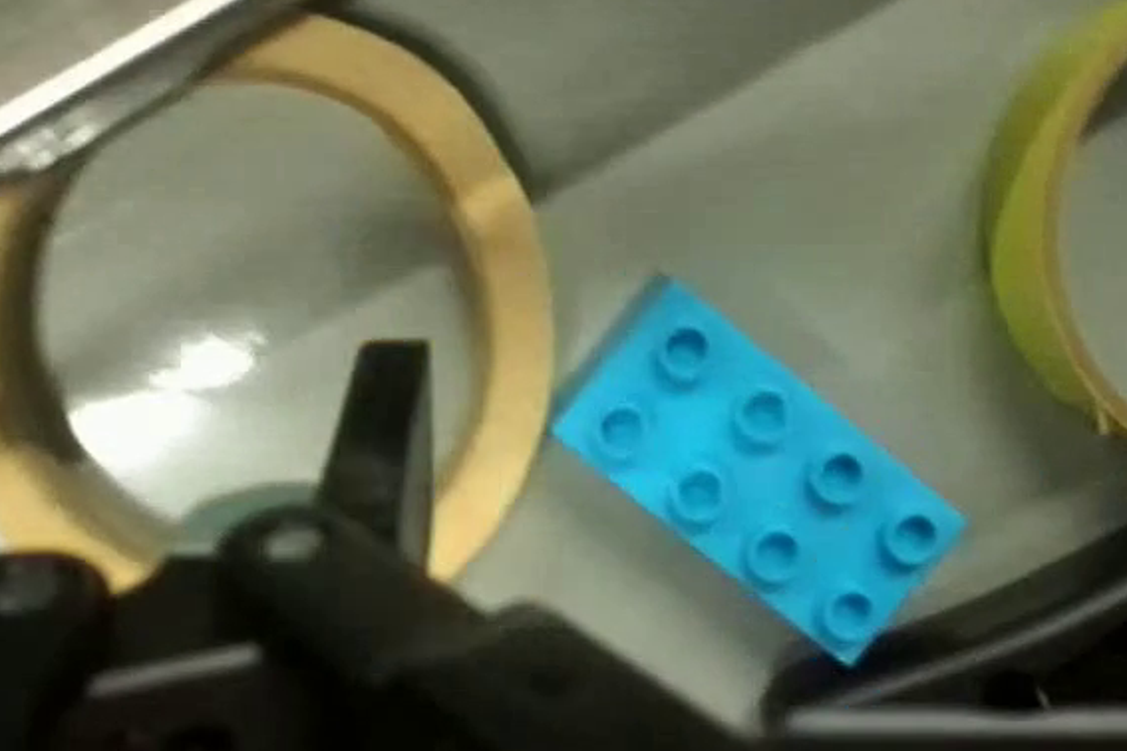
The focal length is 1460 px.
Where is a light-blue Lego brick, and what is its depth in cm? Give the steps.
Position in the image: (762, 465)
Endpoints: (600, 346), (909, 592)
Apparent size = √((909 − 600)² + (592 − 346)²) = 395 px
Real size ≈ 6.5 cm
Distance from the camera = focal length × real size ÷ apparent size = 1460 × 6.5 ÷ 395 = 24.0 cm
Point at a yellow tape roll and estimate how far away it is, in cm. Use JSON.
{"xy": [1042, 203], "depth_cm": 22.1}
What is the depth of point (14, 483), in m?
0.232
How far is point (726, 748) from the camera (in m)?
0.084
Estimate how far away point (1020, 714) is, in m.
0.241
